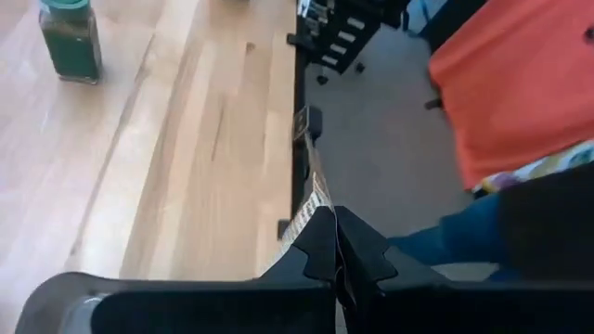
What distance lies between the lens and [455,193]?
6.021ft

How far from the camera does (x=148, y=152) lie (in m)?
0.365

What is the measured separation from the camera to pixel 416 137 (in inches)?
76.71

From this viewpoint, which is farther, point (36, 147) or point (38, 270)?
point (36, 147)

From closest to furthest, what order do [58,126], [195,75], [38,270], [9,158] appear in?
1. [38,270]
2. [9,158]
3. [58,126]
4. [195,75]

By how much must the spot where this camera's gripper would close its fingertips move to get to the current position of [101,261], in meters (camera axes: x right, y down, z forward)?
(-0.206, 0.071, 0.185)

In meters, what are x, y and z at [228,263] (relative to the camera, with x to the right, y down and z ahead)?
(-0.081, 0.108, 0.346)

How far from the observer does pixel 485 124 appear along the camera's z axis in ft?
6.266

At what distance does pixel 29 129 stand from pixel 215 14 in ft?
1.116

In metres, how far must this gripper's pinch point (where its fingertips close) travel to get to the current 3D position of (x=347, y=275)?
0.031

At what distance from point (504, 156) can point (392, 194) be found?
2.532ft

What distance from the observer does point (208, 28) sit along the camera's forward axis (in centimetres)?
50.4

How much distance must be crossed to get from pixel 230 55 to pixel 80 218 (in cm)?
32.7

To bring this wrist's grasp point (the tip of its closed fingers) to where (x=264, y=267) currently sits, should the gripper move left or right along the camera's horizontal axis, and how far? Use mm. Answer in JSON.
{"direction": "left", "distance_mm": 53}

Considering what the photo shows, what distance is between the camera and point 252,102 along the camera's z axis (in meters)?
0.471

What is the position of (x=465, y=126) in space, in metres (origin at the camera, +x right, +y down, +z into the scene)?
(1.149, -0.302, 2.069)

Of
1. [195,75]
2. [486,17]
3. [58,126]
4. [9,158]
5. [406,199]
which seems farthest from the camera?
[486,17]

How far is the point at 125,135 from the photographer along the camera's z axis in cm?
36.1

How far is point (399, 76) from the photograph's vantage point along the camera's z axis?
2215mm

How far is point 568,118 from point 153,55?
1867 mm

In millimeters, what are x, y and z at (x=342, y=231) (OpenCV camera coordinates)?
(12, 17, 84)

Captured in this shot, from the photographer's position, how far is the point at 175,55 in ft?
1.474

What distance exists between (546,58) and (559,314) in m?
2.163

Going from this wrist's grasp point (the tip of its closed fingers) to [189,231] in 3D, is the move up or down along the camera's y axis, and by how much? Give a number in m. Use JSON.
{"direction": "down", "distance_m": 0.051}

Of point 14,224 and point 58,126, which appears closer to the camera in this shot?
point 14,224

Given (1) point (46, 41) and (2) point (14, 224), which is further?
(1) point (46, 41)

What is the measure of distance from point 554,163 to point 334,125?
3.572ft
